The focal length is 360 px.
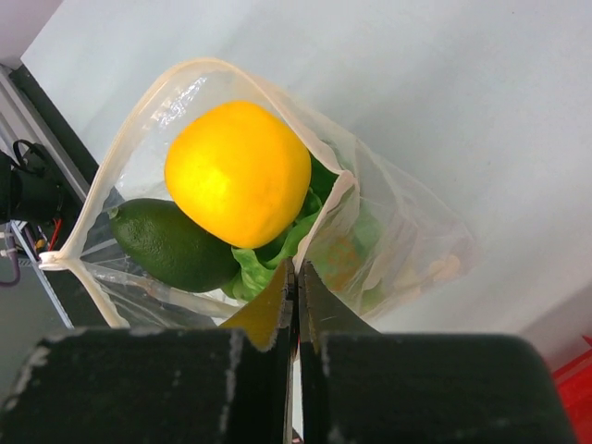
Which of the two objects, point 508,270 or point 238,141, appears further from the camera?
point 508,270

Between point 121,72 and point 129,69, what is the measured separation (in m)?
0.014

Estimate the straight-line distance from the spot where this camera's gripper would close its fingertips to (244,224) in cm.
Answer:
5.0

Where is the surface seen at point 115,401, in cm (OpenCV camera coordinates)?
(-1.6, 1.6, 3.1)

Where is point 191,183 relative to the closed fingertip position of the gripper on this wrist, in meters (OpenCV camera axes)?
(-0.053, -0.036, 0.034)

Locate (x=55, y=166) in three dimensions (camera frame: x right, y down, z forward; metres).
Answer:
(-0.355, -0.078, 0.524)

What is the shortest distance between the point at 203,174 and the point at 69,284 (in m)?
0.415

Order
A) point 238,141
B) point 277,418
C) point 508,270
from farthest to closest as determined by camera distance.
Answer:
point 508,270 → point 238,141 → point 277,418

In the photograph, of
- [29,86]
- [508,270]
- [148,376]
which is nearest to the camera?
[148,376]

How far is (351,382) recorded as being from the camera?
0.104 feet

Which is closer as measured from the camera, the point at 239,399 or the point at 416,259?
the point at 239,399

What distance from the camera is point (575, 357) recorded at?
0.303 meters

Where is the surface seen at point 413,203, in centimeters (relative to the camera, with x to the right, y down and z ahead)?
(11.4, -1.8, 35.7)

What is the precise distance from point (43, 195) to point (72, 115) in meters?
0.142

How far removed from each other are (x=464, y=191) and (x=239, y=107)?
0.818ft

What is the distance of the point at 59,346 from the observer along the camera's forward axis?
0.034m

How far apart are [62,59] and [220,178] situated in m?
0.558

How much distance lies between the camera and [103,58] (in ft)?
1.746

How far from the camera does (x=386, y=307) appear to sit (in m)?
0.354

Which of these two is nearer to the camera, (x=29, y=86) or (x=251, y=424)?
(x=251, y=424)

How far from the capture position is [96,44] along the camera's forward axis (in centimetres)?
54.1

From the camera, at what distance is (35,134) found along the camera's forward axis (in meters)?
0.556

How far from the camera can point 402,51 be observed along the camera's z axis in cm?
38.1

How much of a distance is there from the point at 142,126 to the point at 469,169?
0.955ft

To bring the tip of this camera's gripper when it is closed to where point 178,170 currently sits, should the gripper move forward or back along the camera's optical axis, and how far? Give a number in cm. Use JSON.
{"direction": "forward", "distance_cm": 3.7}

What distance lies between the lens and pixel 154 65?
0.495m

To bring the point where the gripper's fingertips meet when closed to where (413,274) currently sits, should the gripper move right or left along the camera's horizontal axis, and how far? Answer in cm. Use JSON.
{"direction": "right", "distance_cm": 11.3}
